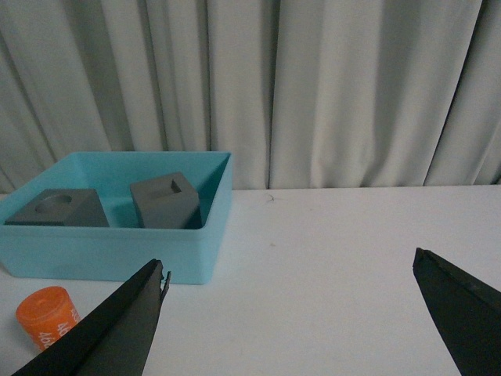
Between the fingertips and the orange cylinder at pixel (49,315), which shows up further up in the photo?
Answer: the fingertips
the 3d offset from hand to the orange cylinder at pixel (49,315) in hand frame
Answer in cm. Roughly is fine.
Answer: 21 cm to the left / 19 cm down / 13 cm forward
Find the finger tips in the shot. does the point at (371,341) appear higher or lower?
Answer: lower
